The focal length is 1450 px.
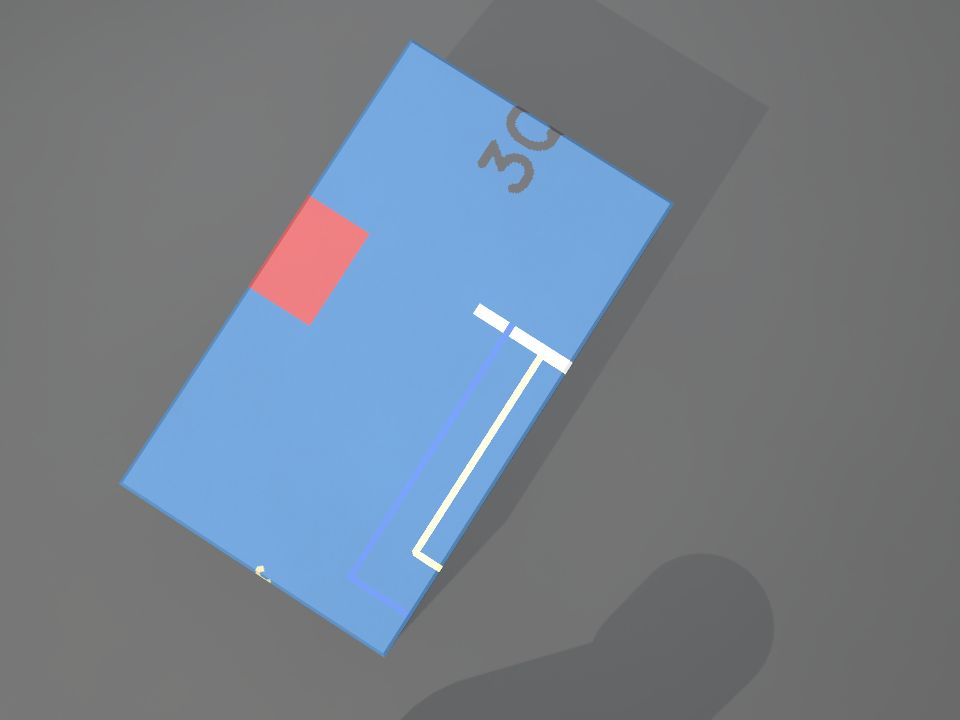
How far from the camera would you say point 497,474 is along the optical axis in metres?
0.324

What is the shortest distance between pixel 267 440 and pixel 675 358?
108 millimetres

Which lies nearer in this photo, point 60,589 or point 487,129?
point 487,129

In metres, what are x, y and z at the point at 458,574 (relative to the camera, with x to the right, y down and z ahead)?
(-0.005, 0.054, 0.364)

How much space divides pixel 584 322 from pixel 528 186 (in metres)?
0.033

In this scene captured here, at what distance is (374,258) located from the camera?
0.328 metres

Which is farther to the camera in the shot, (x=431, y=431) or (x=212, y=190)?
(x=212, y=190)

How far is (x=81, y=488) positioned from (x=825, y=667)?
19.2 centimetres

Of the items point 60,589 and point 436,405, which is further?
point 60,589

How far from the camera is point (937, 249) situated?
0.369 meters

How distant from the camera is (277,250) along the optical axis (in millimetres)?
328

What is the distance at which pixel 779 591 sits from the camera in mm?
363

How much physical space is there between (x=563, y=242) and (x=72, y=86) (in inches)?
5.54

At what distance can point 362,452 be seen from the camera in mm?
324

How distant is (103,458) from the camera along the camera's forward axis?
368 millimetres

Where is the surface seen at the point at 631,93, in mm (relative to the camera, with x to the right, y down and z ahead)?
(39, -69, 374)

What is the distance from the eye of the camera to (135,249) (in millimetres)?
372

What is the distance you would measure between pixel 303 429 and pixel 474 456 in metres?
0.039

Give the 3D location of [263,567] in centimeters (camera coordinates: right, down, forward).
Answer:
(-4.8, 4.6, 32.2)

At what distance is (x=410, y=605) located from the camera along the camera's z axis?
0.321 meters
